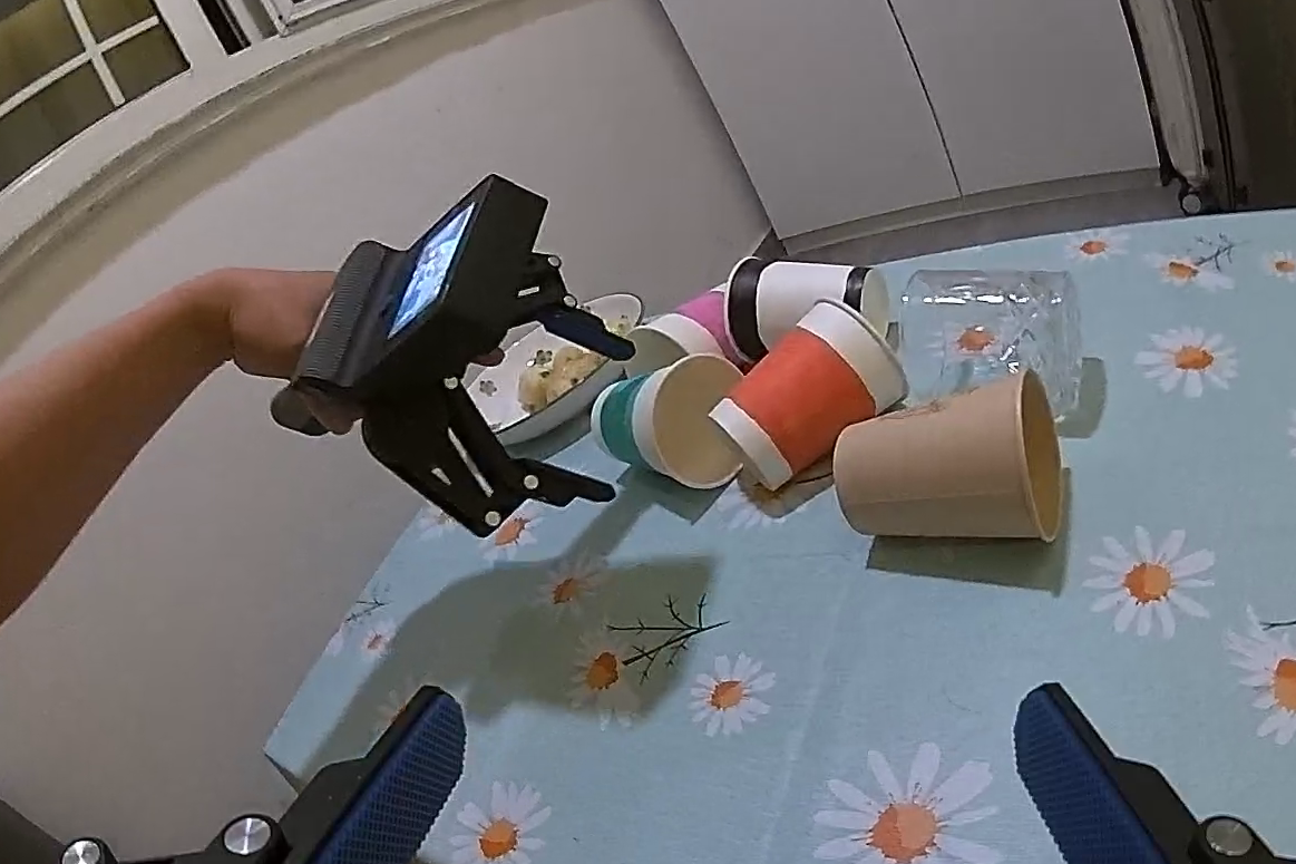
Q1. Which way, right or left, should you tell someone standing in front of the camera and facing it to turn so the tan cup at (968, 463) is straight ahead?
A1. left

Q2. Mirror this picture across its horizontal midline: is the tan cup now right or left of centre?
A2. right

